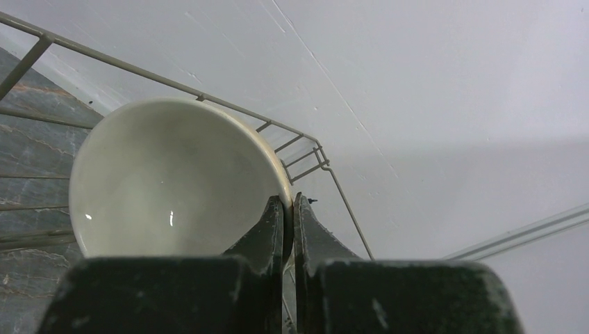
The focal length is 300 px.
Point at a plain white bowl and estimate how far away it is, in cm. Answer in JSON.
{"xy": [178, 174], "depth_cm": 17.7}
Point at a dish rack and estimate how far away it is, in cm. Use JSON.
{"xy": [35, 239], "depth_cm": 24.1}
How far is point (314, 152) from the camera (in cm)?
47.6
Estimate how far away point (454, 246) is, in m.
0.730
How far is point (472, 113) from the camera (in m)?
0.460
